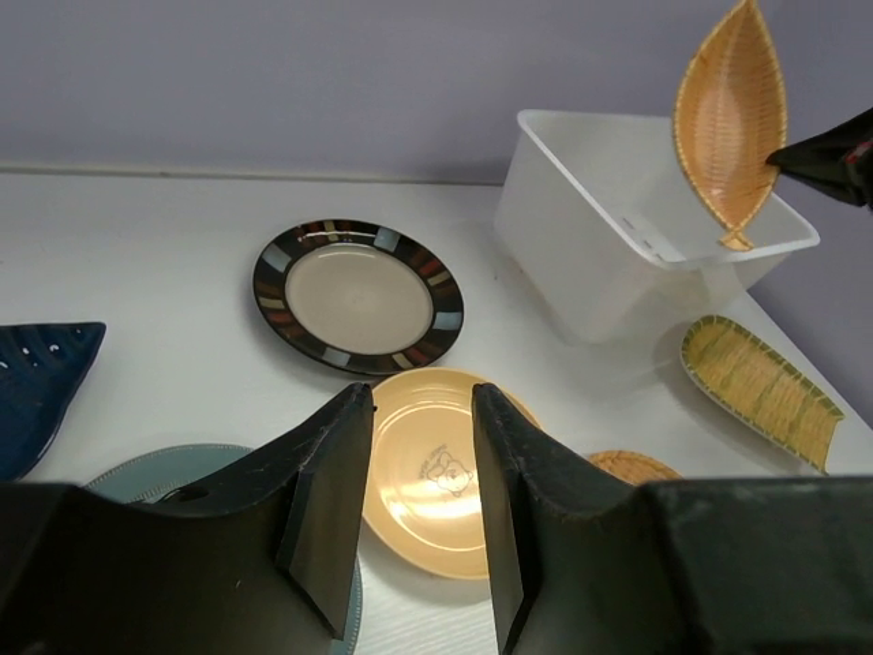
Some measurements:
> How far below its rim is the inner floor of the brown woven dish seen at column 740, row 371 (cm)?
2.5 cm.
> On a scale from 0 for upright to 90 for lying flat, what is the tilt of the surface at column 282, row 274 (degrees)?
68 degrees.
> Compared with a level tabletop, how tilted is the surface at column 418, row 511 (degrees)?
5 degrees.
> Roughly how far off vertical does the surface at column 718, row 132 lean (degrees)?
57 degrees.
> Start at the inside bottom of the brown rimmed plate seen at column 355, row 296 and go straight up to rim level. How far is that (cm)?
1.6 cm.
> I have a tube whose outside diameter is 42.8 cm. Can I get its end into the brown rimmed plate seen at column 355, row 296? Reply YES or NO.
NO.
